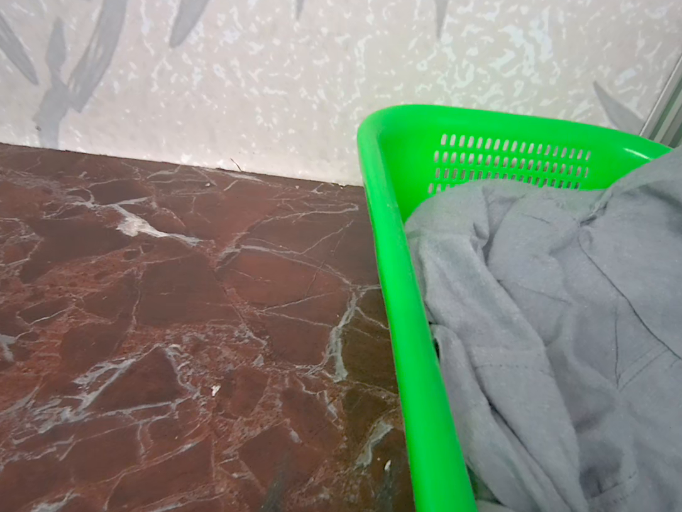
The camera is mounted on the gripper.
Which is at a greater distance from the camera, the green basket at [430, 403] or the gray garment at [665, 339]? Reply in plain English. The gray garment is the more distant one.
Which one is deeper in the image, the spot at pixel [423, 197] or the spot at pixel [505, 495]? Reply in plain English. That's the spot at pixel [423, 197].
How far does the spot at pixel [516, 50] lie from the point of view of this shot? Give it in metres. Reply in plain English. Around 0.400 meters.
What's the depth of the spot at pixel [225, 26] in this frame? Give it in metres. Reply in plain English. It's about 0.401 meters away.
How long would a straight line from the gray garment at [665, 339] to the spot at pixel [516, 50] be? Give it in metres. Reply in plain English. It's about 0.276 meters.
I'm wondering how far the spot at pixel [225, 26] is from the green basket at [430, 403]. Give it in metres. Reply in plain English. Estimated: 0.382 meters.
